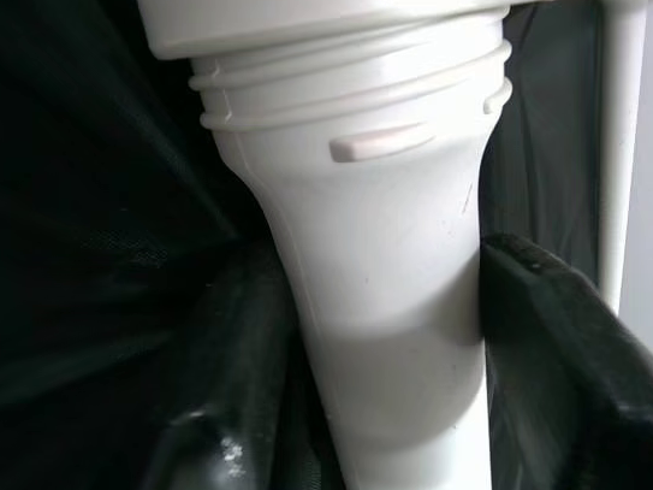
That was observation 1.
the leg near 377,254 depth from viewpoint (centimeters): 7.5
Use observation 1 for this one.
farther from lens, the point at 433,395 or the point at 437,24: point at 433,395
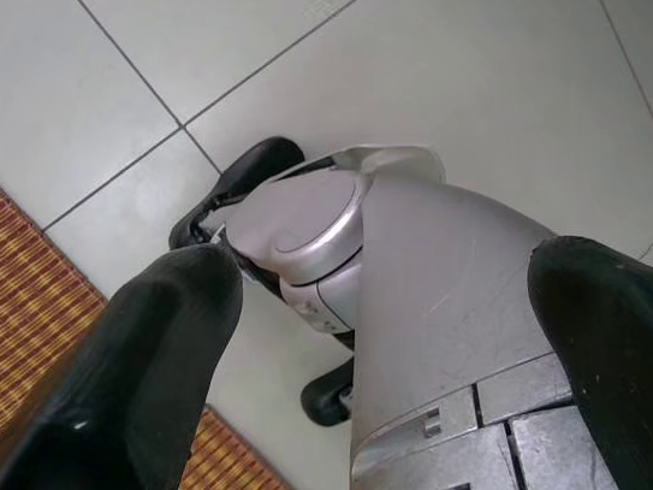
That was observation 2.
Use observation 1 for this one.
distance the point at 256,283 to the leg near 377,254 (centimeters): 1.9
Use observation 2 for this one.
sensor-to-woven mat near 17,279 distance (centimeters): 57.0
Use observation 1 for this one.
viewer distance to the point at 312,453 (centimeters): 9.5
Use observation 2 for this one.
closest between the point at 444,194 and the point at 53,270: point at 444,194
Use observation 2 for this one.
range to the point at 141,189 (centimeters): 58.5
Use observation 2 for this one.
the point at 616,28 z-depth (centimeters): 70.9
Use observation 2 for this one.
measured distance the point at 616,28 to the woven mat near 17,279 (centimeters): 88.9
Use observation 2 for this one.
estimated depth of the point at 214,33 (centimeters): 56.9
